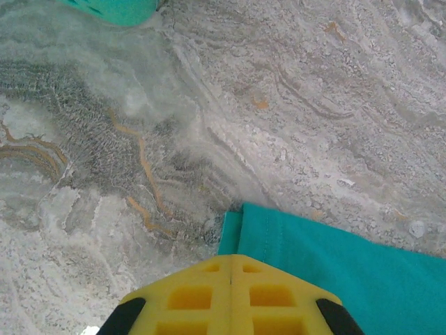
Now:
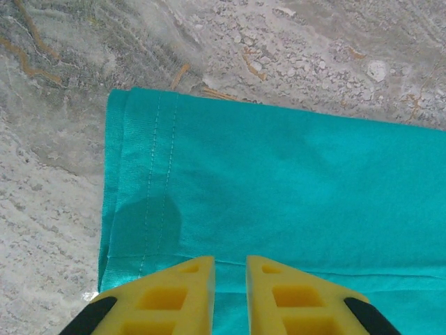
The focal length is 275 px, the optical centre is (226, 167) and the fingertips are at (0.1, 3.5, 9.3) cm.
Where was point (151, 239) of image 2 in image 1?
out of view
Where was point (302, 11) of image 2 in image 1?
[360, 182]
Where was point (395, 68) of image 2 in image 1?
[432, 227]
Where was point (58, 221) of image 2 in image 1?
out of view
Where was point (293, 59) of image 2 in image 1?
[350, 219]
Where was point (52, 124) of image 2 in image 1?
[161, 267]
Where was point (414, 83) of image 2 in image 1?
out of view
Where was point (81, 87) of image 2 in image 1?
[186, 239]
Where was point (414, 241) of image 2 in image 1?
out of view
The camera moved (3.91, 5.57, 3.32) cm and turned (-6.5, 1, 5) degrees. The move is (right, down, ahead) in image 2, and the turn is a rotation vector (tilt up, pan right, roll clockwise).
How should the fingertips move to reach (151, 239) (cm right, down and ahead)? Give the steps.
Match in image 1: out of view, so can't triangulate
Estimated depth: about 11.7 cm
Right of the camera = (x - centre x) * depth / focal length = (151 - 226) * 11.7 / 275 = -3.2 cm
Down from the camera = (y - centre y) * depth / focal length = (239 - 167) * 11.7 / 275 = 3.1 cm
From the fingertips = (right, down, depth) - fingertips = (-3.2, 3.1, 11.7) - (0.1, 3.5, 9.3) = (-3.3, -0.4, 2.4) cm
Is that point where the fingertips would close? no
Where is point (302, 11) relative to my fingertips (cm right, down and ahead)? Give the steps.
Match in image 1: (360, 182)
Lens distortion: small
With the camera's turn undone = (360, 182) rotated by (6.5, -1, -5) degrees = (354, 139)
Disparity in y = 139 - 11 = 128 px
Pixels from centre = 139 - 167 = -28 px
Depth = (focal length * move down - pixels from centre * move ahead) / disparity = (275 * 5.57 - (-28) * 3.32) / 128 = (1531.75 - (-92.96)) / 128 = 1624.71 / 128 = 12.7 cm
Right of the camera = (x - centre x) * depth / focal length = (302 - 226) * 12.7 / 275 = 3.5 cm
Down from the camera = (y - centre y) * depth / focal length = (11 - 167) * 12.7 / 275 = -7.2 cm
From the fingertips = (right, down, depth) - fingertips = (3.5, -7.2, 12.7) - (0.1, 3.5, 9.3) = (3.4, -10.7, 3.4) cm
Is that point where the fingertips would close? no
